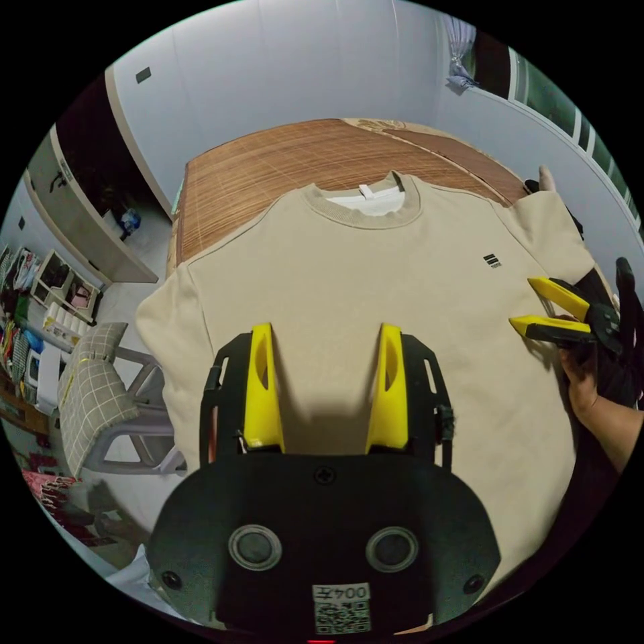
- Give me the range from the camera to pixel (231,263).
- From the lens, pixel (231,263) is about 225 mm away.
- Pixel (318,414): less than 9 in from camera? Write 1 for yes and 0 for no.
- 1
